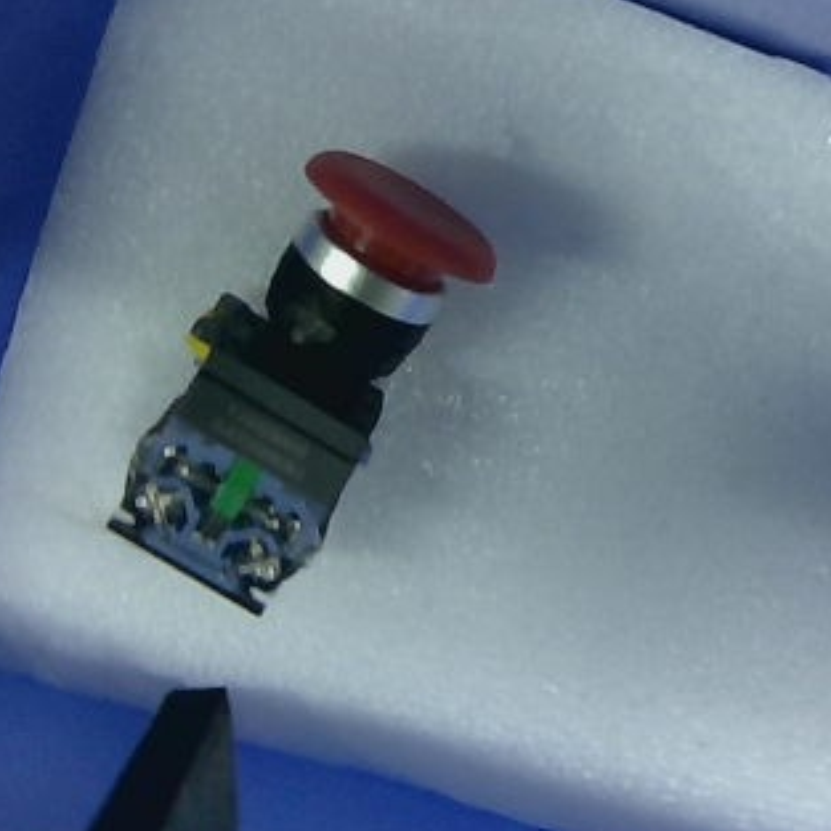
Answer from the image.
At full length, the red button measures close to 3.5 centimetres.
